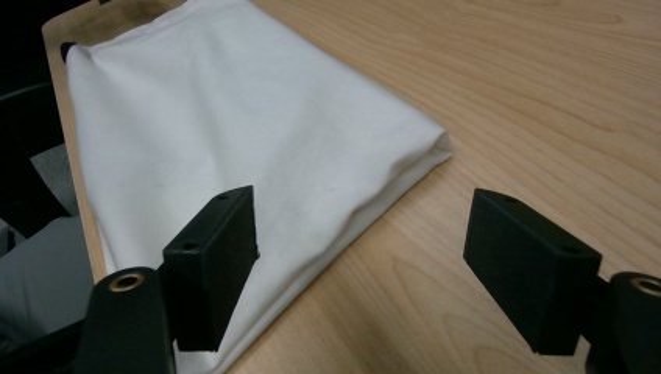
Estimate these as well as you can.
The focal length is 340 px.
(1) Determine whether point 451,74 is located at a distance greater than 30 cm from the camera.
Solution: no
